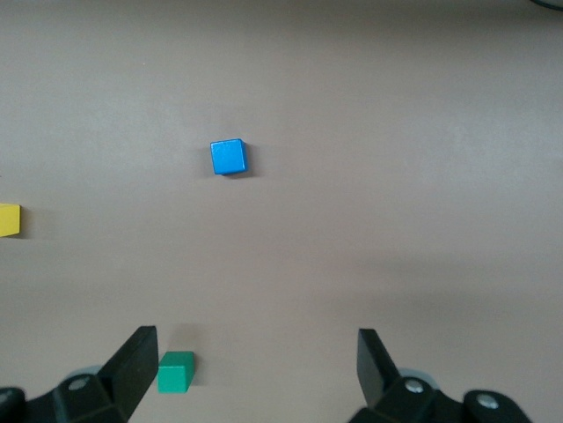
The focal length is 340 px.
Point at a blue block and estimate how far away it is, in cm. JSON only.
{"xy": [229, 157], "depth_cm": 53.1}
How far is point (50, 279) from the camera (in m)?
0.60
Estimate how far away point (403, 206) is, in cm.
58.6
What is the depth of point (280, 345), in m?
0.61
